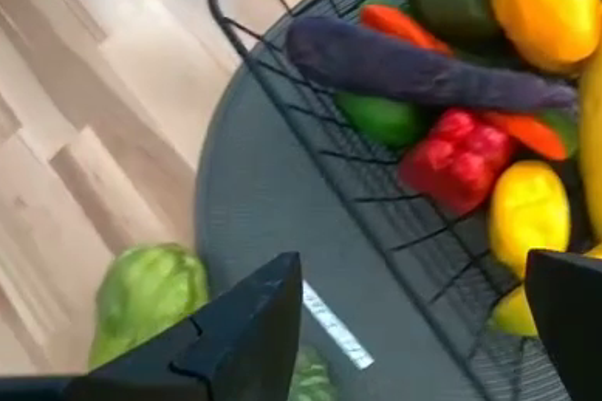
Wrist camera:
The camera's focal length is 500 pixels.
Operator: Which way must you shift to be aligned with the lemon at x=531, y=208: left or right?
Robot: right
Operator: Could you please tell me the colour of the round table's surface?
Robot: Dark grey
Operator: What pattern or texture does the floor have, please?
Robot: Wood-grain planks
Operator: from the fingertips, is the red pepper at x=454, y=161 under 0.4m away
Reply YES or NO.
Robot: YES
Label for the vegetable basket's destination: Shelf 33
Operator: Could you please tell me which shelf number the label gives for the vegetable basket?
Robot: The label says the vegetable basket should go on shelf 33.
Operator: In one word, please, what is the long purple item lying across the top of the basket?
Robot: Eggplant
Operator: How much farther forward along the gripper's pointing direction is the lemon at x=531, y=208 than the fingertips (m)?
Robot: ~0.173m
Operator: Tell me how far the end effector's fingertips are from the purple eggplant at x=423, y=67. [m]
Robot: ~0.180m
